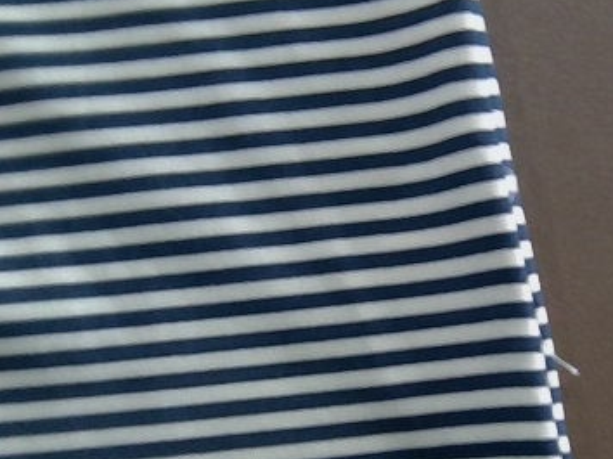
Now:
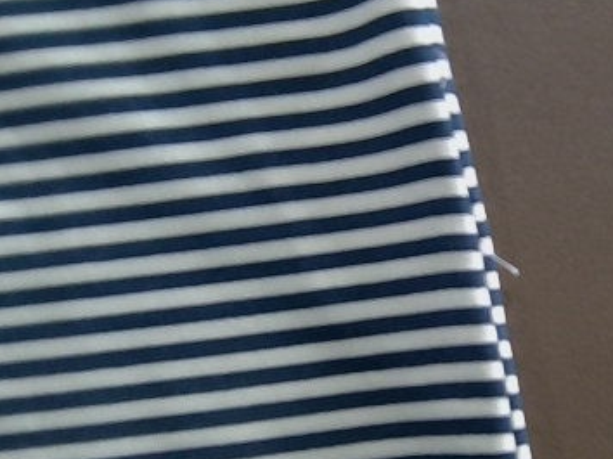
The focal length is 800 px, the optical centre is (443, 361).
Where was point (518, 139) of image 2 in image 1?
[578, 247]
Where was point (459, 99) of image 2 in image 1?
[524, 210]
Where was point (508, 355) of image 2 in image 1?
[567, 450]
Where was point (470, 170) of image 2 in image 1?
[534, 277]
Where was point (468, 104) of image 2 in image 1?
[532, 214]
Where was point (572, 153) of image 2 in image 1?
out of view
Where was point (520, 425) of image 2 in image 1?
out of view
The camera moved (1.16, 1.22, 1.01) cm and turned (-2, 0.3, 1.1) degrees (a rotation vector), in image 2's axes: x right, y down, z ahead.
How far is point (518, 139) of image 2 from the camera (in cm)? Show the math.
Same point in image 1: (578, 247)
Lens distortion: small
With the camera's turn undone = (578, 247) rotated by (2, -0.3, -1.1) degrees = (572, 216)
Parallax in y = 216 - 139 = 77 px
Pixels from centre = 216 - 361 = -145 px
Depth = (focal length * move down - pixels from centre * move ahead) / parallax = (800 * 1.22 - (-145) * 1.01) / 77 = (976 - (-146.45)) / 77 = 1122.45 / 77 = 14.6 cm
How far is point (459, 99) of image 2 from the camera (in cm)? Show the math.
Same point in image 1: (524, 210)
Lens distortion: small
With the camera's turn undone = (524, 210) rotated by (2, -0.3, -1.1) degrees = (517, 179)
Parallax in y = 179 - 99 = 80 px
Pixels from centre = 179 - 361 = -182 px
Depth = (focal length * move down - pixels from centre * move ahead) / parallax = (800 * 1.22 - (-182) * 1.01) / 80 = (976 - (-183.82)) / 80 = 1159.82 / 80 = 14.5 cm
